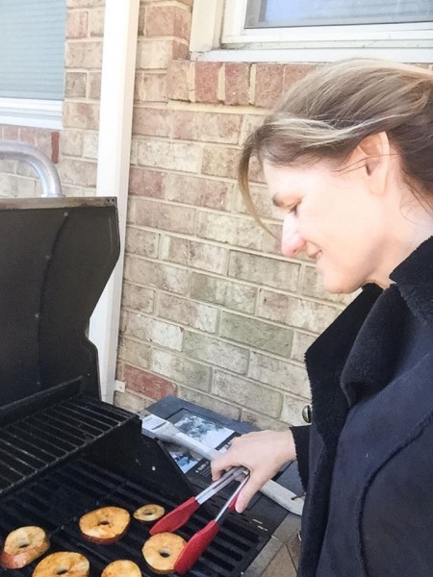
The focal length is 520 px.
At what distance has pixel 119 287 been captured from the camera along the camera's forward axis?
68.9 inches

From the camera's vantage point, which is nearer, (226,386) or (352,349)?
(352,349)

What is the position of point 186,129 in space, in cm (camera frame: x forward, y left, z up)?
(154, 9, 47)

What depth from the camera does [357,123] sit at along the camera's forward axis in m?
0.70

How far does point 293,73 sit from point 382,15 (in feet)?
0.98

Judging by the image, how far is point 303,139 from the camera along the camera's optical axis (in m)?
0.74

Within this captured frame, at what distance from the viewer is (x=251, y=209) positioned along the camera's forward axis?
1.03m

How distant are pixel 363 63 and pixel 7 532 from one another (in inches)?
40.0

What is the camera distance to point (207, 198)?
1.54 m

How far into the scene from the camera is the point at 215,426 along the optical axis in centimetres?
148

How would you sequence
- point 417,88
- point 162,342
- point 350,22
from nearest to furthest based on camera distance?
point 417,88, point 350,22, point 162,342

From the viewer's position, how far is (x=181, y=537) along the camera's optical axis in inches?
39.9

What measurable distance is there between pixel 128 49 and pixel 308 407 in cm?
113

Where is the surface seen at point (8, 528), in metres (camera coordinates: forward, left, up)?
(1.00, 0.40, -0.46)

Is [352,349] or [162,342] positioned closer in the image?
[352,349]

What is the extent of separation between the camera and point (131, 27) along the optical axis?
4.98ft

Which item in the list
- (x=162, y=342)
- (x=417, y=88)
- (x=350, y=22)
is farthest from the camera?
(x=162, y=342)

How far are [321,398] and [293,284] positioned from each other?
0.60 metres

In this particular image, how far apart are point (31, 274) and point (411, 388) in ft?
2.43

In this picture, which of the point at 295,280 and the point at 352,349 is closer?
the point at 352,349

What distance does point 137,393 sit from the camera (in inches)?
72.8

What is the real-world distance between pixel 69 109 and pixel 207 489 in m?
1.29

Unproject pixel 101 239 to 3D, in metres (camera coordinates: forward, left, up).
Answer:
(1.13, 0.25, 0.10)
